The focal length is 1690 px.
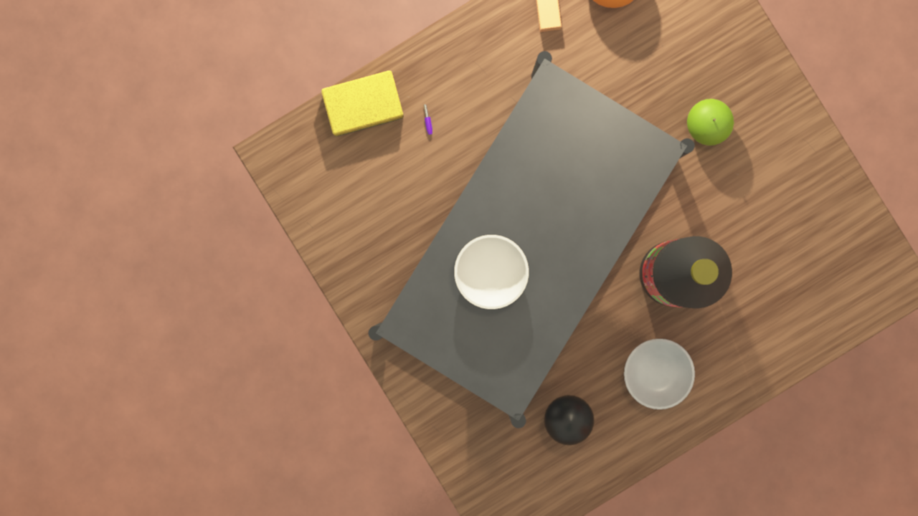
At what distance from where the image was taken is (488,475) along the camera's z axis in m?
2.27

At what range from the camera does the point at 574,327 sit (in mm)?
2099

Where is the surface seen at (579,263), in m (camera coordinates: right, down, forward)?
(0.150, 0.007, 2.100)

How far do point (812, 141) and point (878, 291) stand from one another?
0.725ft

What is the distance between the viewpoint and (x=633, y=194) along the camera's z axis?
82.75 inches

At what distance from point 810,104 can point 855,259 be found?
0.717 ft

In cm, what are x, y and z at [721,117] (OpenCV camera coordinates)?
(34.7, -18.6, 222.6)

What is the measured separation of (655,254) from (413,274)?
31.2 cm

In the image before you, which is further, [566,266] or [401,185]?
[401,185]

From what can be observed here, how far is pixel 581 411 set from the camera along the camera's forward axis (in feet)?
7.26

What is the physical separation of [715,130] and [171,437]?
4.221ft

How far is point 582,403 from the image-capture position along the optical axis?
2224 millimetres

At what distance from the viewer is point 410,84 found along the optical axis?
7.486 ft

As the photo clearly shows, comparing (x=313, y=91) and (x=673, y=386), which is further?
(x=313, y=91)

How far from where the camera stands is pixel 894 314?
2277mm

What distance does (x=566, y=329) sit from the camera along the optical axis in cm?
209.9

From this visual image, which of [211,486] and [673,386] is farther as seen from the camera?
[211,486]
